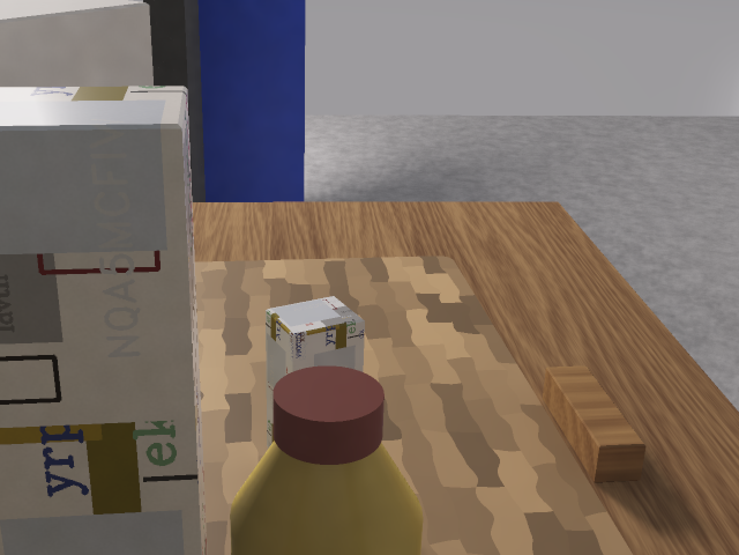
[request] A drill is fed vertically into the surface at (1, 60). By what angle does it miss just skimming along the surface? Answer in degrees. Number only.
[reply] 0
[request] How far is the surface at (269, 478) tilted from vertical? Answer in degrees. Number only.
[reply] 30
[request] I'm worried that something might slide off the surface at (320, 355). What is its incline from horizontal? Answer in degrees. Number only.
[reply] 90
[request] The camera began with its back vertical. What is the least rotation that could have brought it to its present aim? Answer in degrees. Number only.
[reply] 23
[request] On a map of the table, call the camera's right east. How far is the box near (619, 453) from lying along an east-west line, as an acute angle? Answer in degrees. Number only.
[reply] 82
